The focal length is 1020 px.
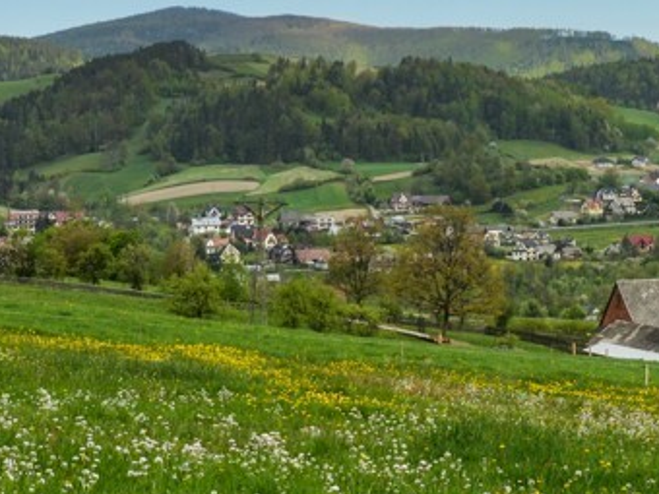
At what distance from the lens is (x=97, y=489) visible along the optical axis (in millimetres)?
8584

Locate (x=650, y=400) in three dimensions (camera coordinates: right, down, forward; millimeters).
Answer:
(9210, 4404, 28272)

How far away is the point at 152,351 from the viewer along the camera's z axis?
2949cm

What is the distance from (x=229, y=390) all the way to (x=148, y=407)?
3824 mm

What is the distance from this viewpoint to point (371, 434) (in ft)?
41.3

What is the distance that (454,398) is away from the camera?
1986 centimetres

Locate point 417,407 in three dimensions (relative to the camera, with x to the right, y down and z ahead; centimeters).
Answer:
(148, 268, 1668)

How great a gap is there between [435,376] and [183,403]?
46.9 ft

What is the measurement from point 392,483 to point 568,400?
52.6 feet

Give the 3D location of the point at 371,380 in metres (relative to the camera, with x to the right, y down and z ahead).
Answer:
(0.99, 3.09, 23.21)

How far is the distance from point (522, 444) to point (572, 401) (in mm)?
11924

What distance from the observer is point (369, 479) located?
979 cm

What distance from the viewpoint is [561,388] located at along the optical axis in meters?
30.6

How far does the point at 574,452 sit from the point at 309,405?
17.2 feet

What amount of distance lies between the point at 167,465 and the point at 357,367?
19.5m

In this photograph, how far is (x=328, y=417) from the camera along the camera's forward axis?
49.1 ft

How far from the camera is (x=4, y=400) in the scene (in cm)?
1339

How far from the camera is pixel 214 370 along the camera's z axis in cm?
2223
